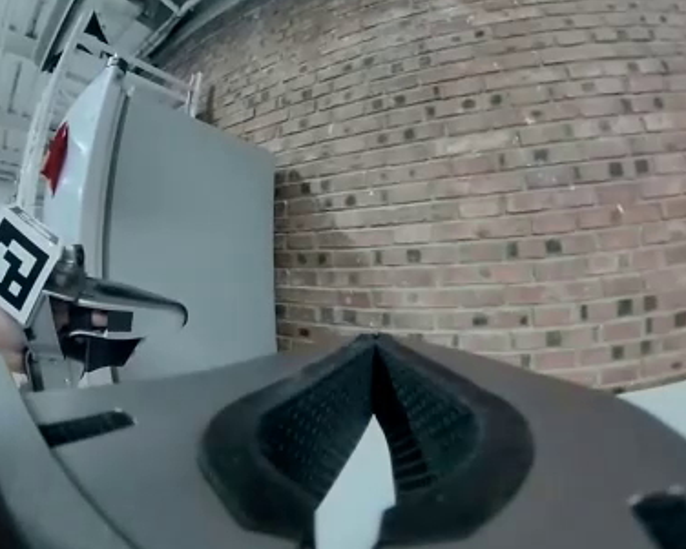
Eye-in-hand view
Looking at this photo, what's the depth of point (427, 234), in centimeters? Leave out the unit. 69.9
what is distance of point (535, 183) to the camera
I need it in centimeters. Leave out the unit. 55.6
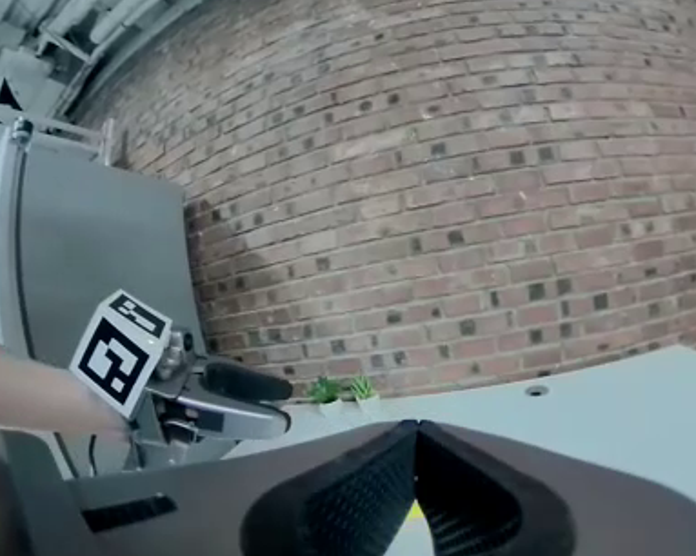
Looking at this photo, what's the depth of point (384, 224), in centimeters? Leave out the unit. 69.3
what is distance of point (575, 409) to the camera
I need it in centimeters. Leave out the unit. 38.1
